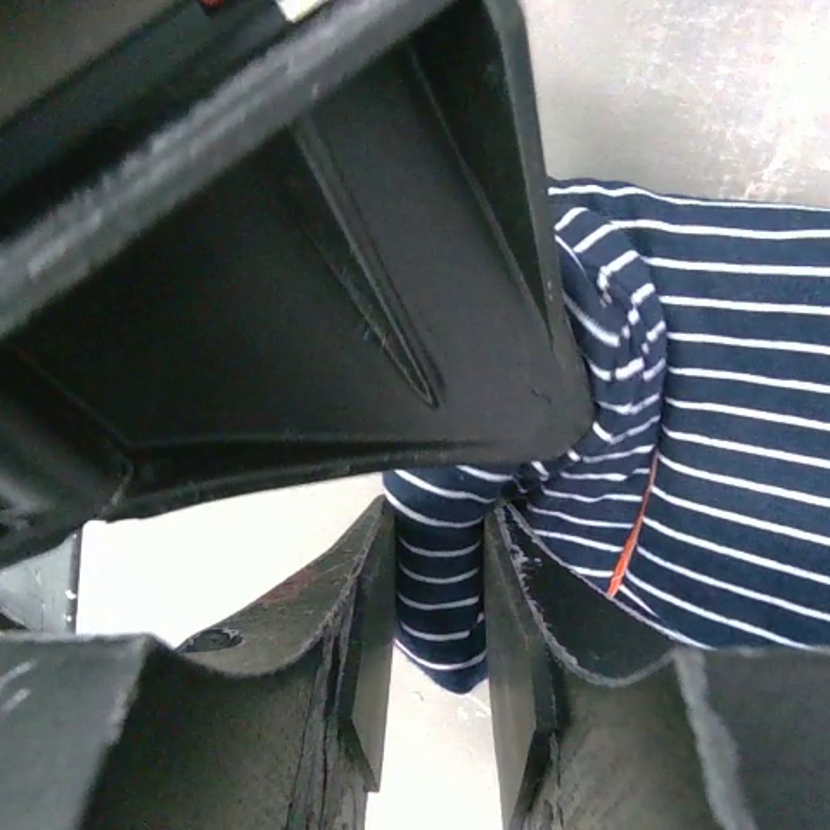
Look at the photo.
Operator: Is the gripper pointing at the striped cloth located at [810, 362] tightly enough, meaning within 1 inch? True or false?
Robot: False
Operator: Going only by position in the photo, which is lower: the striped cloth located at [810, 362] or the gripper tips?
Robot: The gripper tips
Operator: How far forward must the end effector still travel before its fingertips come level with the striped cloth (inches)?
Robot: ~0.3 inches
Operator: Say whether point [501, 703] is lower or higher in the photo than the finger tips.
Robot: Lower
